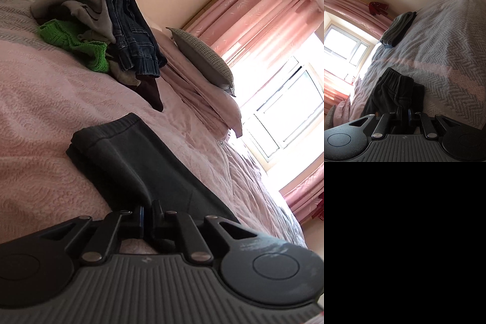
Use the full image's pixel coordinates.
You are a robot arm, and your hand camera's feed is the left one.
What distance is the pink bedspread @ (15, 119) from the camera at, in centimetres? Use a full sentence.
Answer: The depth of the pink bedspread @ (15, 119) is 11.2 centimetres.
Which one is closer up, the grey pillow @ (204, 60) or the surface at (106, 157)? Use a full sentence.
Answer: Of the grey pillow @ (204, 60) and the surface at (106, 157), nearest the camera position is the surface at (106, 157).
For the surface at (216, 120) and the surface at (46, 113), whose distance to the camera is larger? Use a full sentence.
Answer: Ranking the surface at (216, 120) and the surface at (46, 113) by depth, the farther comes out as the surface at (216, 120).
Measure the pink bedspread @ (15, 119) to the grey pillow @ (204, 60), straight line. Use centimetres. Use a full sentence.
Answer: The pink bedspread @ (15, 119) and the grey pillow @ (204, 60) sit about 83.6 centimetres from each other.
